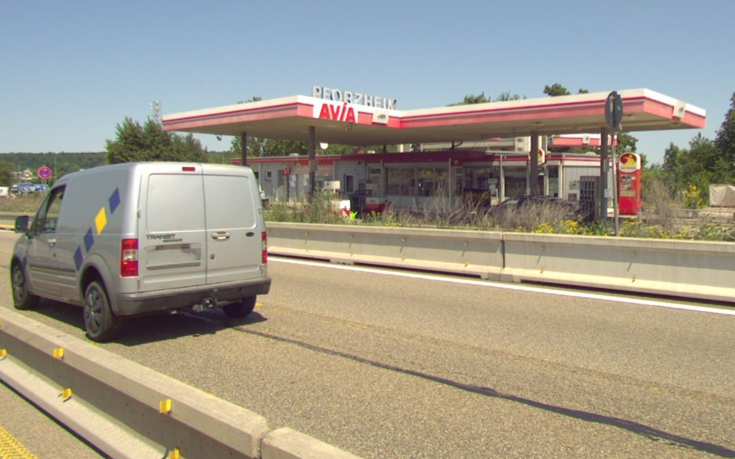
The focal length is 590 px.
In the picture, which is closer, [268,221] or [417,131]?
[268,221]

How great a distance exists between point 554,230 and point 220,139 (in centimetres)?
2873

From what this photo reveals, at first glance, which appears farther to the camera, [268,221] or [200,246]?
[268,221]

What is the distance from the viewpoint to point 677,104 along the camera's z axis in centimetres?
2181

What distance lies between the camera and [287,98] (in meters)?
24.8

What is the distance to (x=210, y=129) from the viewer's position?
31.2m

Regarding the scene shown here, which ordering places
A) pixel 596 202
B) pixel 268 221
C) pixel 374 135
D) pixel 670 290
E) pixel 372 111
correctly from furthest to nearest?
1. pixel 374 135
2. pixel 372 111
3. pixel 596 202
4. pixel 670 290
5. pixel 268 221

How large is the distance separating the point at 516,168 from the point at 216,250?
3108cm

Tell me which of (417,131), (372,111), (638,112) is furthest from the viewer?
(417,131)

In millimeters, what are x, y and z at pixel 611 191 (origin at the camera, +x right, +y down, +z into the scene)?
(10514, -1600, 24632)

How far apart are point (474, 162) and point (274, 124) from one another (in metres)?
13.8

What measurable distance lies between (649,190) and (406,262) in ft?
15.0

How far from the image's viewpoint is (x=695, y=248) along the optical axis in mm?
7550

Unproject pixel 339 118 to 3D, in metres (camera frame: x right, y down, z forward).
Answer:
(-1.21, -4.75, 25.90)

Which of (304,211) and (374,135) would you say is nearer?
(304,211)

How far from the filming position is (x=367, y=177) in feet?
138

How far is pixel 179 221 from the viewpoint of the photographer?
5313mm

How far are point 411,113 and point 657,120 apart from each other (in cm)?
1102

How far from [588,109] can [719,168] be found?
123ft

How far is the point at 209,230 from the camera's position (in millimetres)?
5514

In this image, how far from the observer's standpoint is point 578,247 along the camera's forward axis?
8854 millimetres

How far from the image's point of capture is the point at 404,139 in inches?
1350

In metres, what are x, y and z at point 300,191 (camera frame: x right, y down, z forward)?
(-0.69, -0.39, 6.30)
